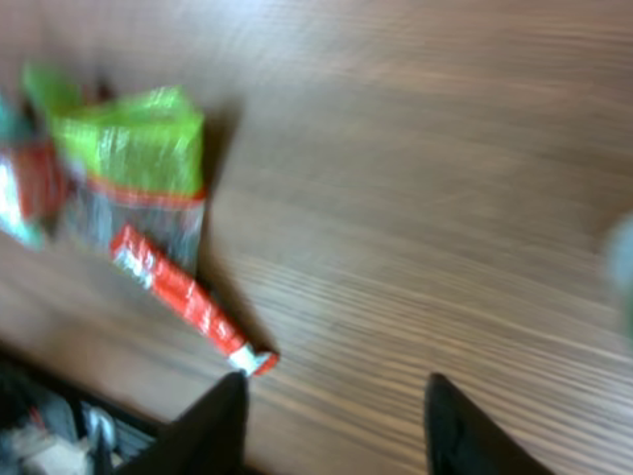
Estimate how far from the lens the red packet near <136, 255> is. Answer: About 30.6 cm.
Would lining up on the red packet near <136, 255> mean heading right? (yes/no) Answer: No
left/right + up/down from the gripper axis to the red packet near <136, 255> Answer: Left: 14.5 cm, then down: 6.8 cm.
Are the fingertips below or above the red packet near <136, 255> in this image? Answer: Below.
